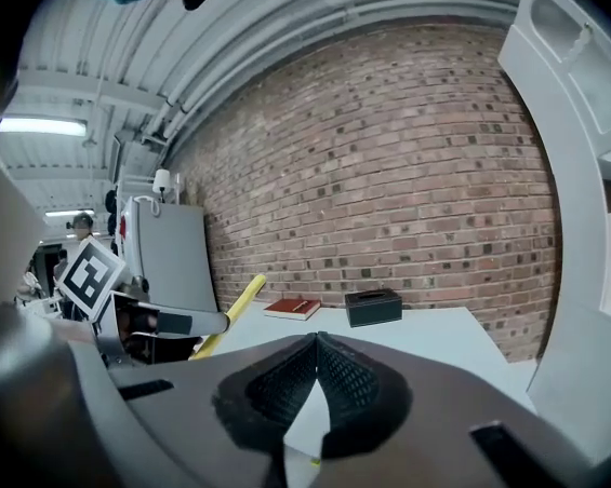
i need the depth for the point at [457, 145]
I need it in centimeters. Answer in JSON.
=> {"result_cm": 45.2}
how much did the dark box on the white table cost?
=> i can't tell what the box cost from a photo.
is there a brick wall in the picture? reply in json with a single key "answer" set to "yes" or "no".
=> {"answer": "yes"}
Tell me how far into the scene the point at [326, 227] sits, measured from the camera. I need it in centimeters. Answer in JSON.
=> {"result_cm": 76.6}
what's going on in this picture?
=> it's a wide-angle view past a gripper's dark fingers to a white table with a reddish-brown book and a dark box on it, in front of a brick wall, with a fridge-like grey cabinet and a person off to the left.
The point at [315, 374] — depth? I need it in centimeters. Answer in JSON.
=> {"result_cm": 9.7}
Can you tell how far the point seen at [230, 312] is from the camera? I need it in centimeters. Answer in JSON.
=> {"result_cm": 18.8}
